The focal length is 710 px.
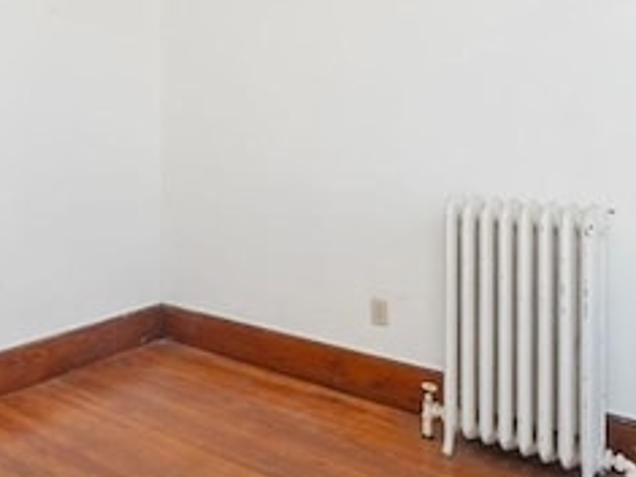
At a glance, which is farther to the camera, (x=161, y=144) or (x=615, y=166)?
(x=161, y=144)

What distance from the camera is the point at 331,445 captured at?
2762mm

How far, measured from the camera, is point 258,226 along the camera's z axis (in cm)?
339

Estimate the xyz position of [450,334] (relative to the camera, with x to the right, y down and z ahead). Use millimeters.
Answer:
(429, 312, 2774)

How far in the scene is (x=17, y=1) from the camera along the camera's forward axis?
9.09 feet

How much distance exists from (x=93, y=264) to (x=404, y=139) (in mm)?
1551

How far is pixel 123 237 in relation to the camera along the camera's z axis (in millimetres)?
3502

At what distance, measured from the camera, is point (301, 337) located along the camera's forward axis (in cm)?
333

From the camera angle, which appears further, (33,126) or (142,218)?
(142,218)

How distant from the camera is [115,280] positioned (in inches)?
137

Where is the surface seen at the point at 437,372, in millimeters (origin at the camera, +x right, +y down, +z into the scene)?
(411, 482, 3014)

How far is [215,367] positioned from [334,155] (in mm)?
1138

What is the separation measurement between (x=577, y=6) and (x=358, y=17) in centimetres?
81

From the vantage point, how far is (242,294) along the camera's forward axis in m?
3.49

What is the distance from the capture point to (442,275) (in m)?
2.96

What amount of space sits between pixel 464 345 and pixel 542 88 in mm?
943

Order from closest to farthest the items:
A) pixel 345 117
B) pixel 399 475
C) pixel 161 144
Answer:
pixel 399 475
pixel 345 117
pixel 161 144

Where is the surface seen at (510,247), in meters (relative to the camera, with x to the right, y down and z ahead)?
(0.61, 0.01, 2.64)

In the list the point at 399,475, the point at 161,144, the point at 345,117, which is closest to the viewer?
the point at 399,475

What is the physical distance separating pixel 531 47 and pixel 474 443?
56.0 inches

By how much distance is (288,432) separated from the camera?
2.84m

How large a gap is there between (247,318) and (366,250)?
28.3 inches

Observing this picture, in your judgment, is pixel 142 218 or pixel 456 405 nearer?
pixel 456 405
